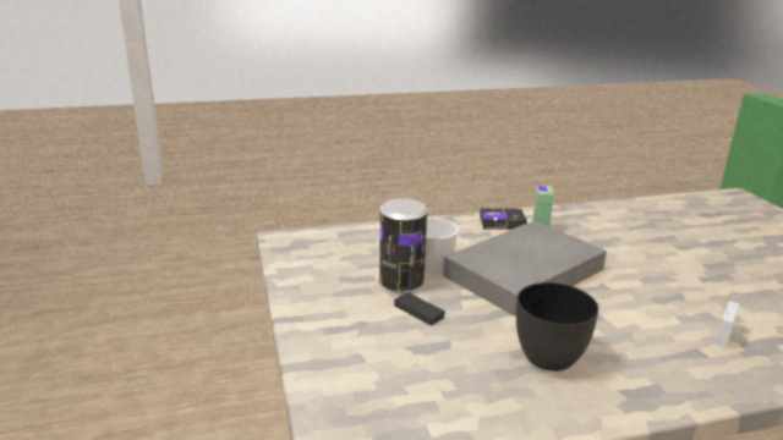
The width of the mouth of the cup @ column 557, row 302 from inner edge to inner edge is 9.1 cm.
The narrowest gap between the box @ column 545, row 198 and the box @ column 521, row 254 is 1.3 cm.
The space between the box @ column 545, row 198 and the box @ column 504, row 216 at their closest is 1.0 cm.
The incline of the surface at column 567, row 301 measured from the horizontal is 86 deg.
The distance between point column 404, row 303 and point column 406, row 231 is 9.7 cm.
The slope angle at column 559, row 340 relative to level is 86 deg.
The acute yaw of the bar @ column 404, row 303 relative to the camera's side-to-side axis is 44 deg.
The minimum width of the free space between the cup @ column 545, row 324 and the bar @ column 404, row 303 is 10.5 cm.
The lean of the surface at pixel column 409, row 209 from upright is 89 deg.
